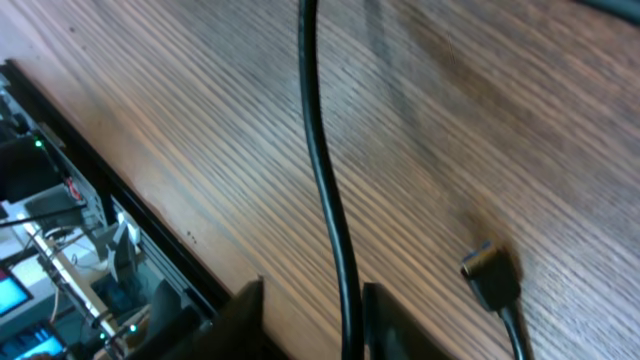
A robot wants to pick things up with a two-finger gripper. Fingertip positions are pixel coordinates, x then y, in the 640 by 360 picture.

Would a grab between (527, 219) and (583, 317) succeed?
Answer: No

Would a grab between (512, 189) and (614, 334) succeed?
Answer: No

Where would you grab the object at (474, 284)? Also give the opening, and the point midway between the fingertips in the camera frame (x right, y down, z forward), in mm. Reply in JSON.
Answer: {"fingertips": [[464, 225], [525, 318]], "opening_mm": 42, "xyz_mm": [64, 34, 116]}

